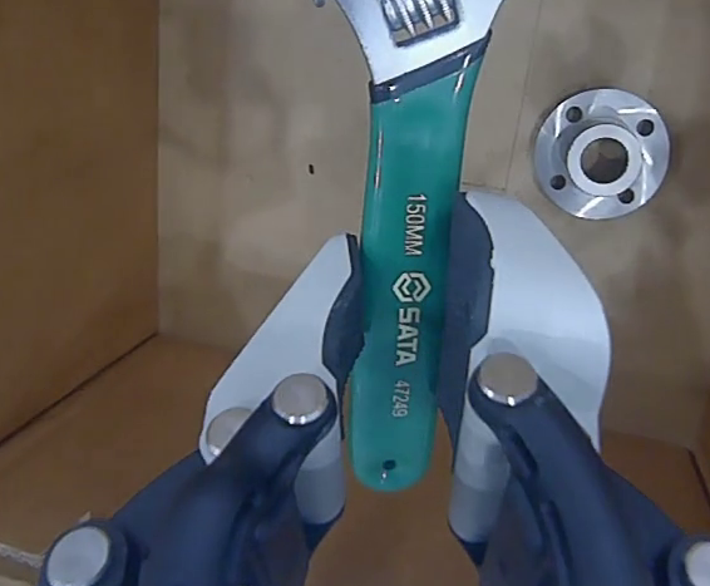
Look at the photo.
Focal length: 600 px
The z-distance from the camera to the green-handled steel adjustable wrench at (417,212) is 11.9 centimeters.
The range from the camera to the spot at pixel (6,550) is 21.4 centimeters.
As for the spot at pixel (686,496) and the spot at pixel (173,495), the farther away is the spot at pixel (686,496).
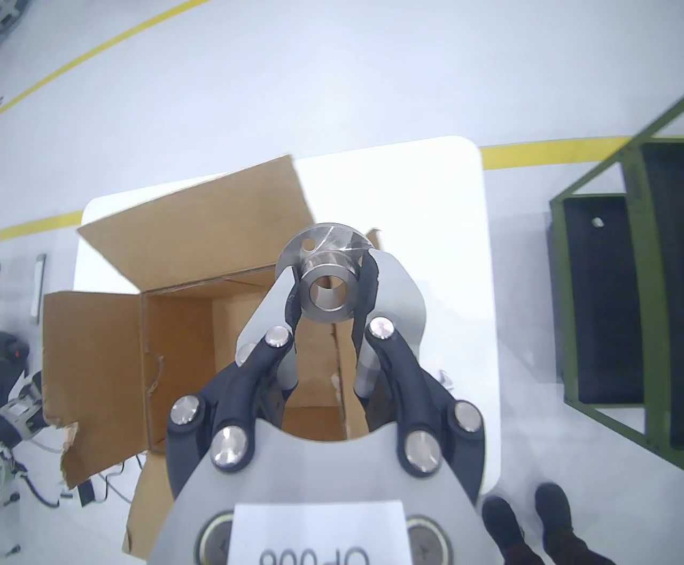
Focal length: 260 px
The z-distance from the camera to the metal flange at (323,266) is 12.2 centimeters.
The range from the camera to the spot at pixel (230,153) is 135.5 centimeters.
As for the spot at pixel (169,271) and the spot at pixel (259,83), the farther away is the spot at pixel (259,83).
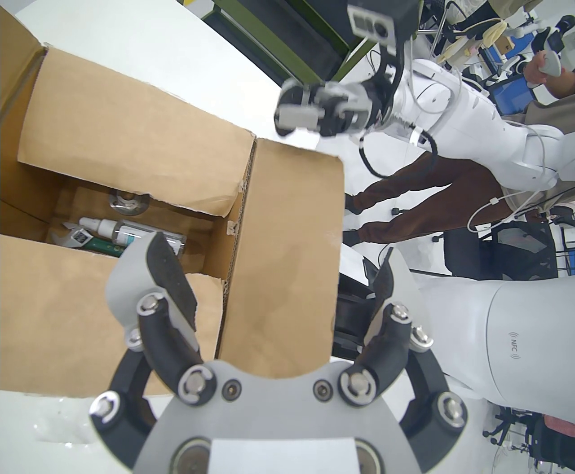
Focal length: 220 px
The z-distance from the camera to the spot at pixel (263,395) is 6.1 centimeters.
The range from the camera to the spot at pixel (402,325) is 7.7 centimeters.
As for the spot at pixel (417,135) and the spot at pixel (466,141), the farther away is the spot at pixel (466,141).
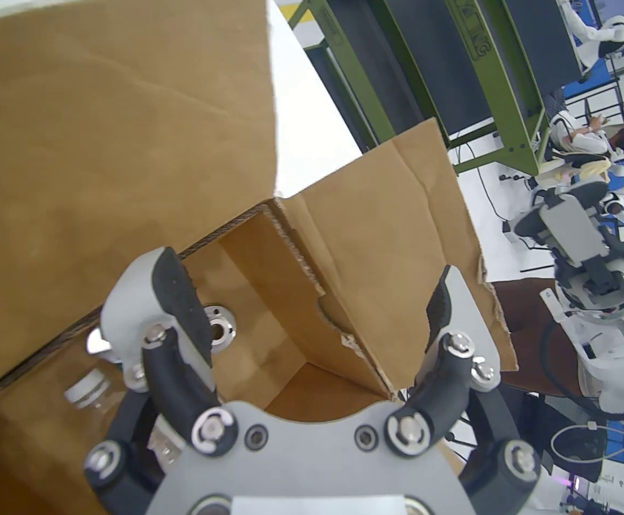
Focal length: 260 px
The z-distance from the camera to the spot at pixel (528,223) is 17.0 centimeters.
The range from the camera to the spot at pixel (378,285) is 23.4 centimeters.
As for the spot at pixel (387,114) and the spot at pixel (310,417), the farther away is the spot at pixel (387,114).
